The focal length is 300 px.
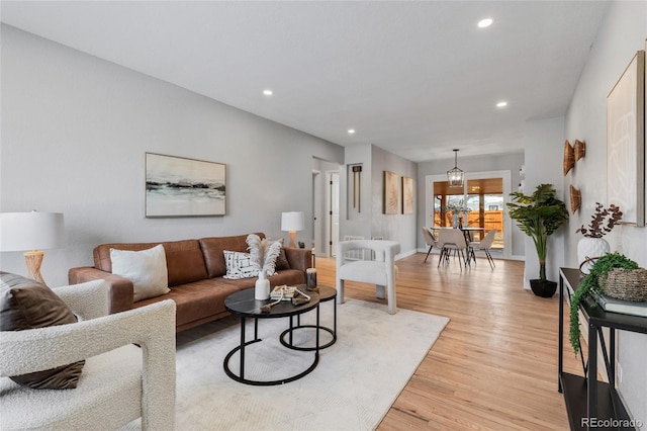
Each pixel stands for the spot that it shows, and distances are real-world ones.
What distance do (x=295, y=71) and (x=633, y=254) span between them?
9.33 feet

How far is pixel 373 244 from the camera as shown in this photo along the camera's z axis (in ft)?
11.7

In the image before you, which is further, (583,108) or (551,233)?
(551,233)

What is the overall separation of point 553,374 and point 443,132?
13.0 feet

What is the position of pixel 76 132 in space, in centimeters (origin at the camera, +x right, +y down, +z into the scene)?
(-214, -72, 261)

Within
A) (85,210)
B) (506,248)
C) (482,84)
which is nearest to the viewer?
(85,210)

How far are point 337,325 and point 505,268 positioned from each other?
4.61 meters

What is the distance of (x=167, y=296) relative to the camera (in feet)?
8.33

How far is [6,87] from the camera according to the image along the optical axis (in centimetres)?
226

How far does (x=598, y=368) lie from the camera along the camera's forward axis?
2.17 metres

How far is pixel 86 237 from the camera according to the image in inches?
106

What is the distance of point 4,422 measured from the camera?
93 centimetres

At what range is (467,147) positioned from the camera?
20.5ft

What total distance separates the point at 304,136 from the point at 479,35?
10.8ft

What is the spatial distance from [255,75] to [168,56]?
781mm

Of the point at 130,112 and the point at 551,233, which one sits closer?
the point at 130,112

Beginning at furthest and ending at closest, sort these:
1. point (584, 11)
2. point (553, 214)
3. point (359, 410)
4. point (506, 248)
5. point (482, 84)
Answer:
point (506, 248) → point (553, 214) → point (482, 84) → point (584, 11) → point (359, 410)

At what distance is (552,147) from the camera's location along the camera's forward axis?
429 centimetres

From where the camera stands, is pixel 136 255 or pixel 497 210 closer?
pixel 136 255

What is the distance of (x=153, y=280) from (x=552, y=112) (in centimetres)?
517

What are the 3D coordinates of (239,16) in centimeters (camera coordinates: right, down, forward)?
(-60, -140, 212)

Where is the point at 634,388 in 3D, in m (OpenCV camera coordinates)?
(1.54, 0.85, 1.49)

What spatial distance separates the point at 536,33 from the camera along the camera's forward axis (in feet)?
7.58
